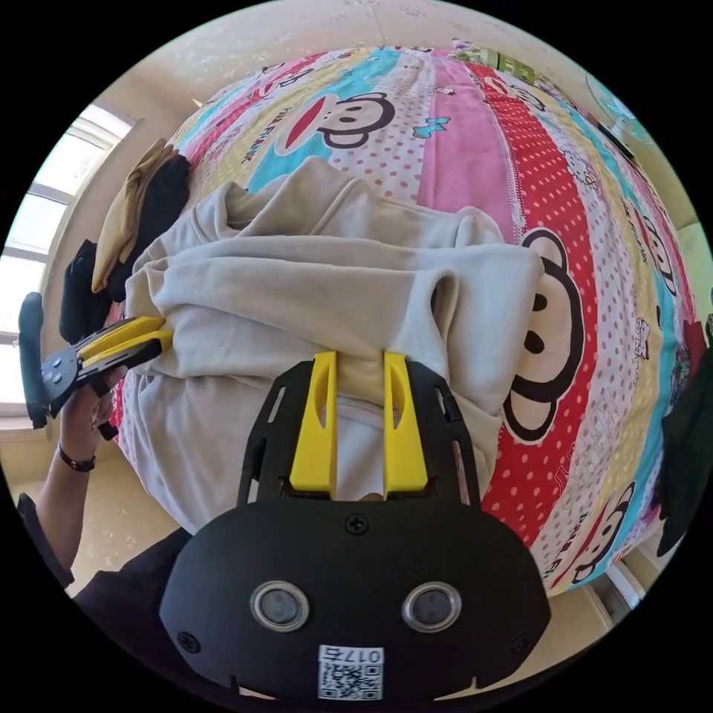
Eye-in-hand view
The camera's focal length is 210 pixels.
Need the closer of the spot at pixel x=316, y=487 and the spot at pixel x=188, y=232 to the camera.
the spot at pixel x=316, y=487
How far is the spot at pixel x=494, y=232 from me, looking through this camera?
15.7 centimeters
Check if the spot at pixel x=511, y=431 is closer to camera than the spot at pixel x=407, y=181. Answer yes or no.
yes
